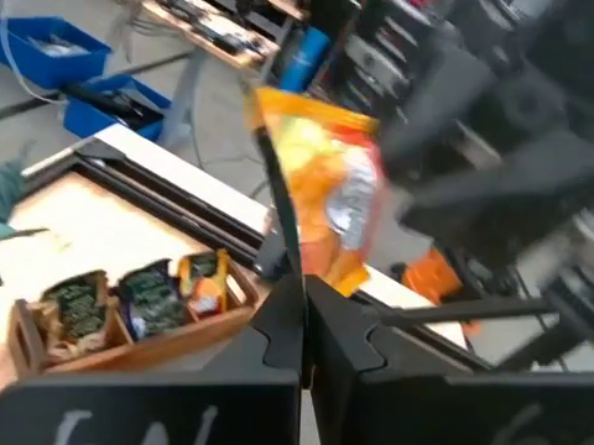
Which is the more distant of the spot at pixel column 147, row 109 and the spot at pixel column 201, row 140? Reply in plain English. I think the spot at pixel column 201, row 140.
Distance of the spot at pixel column 51, row 135 from the lens? Reply in plain English. The camera is 189 cm from the spot at pixel column 51, row 135.
What is the distance between the camera and the spot at pixel column 177, row 129? Reply in plain English. About 223 cm from the camera.
